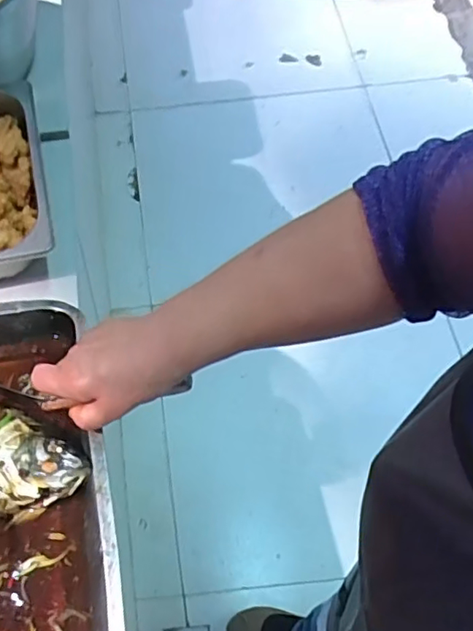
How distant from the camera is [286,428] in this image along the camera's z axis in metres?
1.432

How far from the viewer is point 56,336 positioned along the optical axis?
581mm

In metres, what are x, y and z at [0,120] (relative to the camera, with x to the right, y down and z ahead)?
(-0.279, -0.223, 0.694)

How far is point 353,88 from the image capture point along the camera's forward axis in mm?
2157

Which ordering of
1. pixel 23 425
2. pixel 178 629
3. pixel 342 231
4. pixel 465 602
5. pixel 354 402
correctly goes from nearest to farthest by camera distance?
pixel 465 602, pixel 342 231, pixel 23 425, pixel 178 629, pixel 354 402

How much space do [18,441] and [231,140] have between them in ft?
5.398

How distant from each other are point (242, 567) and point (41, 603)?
885mm

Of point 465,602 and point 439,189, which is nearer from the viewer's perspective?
point 465,602

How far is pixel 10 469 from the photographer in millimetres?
454

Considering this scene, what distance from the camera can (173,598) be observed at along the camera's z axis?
1.175 metres

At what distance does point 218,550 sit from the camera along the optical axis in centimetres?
125.9

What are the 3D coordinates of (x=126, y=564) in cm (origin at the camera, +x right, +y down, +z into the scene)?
(-24.3, 55.4, 119.0)

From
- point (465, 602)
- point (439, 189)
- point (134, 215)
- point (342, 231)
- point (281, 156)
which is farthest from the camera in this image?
point (281, 156)

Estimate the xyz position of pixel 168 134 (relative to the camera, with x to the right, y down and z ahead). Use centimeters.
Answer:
(-23.2, -56.2, 197.7)

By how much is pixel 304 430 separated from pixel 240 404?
167 millimetres

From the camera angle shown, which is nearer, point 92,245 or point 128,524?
point 128,524

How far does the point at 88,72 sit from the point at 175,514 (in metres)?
1.400

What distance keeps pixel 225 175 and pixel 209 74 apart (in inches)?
16.16

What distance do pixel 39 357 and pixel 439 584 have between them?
46.5 centimetres

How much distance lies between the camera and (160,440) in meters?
1.362

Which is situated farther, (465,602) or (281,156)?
(281,156)

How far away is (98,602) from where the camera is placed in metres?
0.447

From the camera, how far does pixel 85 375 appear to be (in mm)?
457
